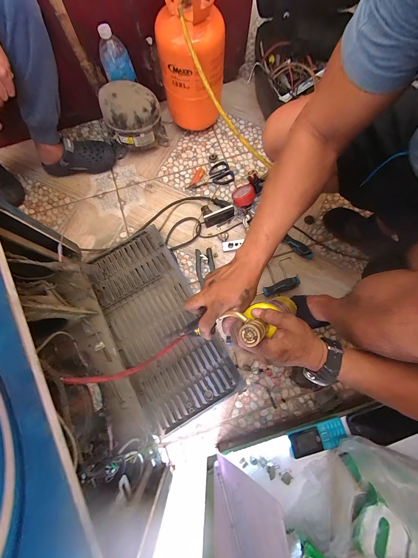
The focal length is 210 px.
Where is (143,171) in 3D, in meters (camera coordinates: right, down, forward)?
(-0.230, -0.377, 0.738)

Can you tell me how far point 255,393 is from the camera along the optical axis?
588mm

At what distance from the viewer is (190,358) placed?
1.965 ft

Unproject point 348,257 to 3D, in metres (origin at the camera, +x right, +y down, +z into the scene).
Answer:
(0.446, -0.070, 0.670)

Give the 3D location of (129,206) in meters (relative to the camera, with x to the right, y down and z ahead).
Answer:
(-0.267, -0.242, 0.705)

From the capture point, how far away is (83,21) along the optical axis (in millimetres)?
541

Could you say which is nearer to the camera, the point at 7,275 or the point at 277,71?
the point at 7,275

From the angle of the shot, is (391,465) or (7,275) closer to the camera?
(7,275)

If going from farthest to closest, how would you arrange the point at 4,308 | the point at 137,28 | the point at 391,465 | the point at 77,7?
1. the point at 137,28
2. the point at 77,7
3. the point at 391,465
4. the point at 4,308

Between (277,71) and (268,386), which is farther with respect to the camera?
(277,71)

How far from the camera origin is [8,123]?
68.5cm

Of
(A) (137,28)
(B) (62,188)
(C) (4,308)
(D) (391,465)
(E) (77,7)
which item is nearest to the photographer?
(C) (4,308)

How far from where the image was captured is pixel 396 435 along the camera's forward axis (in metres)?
0.501

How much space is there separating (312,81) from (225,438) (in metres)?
1.173

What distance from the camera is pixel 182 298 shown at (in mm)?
630

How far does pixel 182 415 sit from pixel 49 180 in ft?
2.875

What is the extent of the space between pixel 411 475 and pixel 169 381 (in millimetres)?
504

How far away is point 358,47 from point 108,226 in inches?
27.25

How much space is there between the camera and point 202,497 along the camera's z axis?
19.40 inches

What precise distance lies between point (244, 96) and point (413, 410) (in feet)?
3.400

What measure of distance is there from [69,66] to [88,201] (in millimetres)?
358

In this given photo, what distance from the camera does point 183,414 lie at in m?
0.565

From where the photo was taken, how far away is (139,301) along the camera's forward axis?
0.625 m
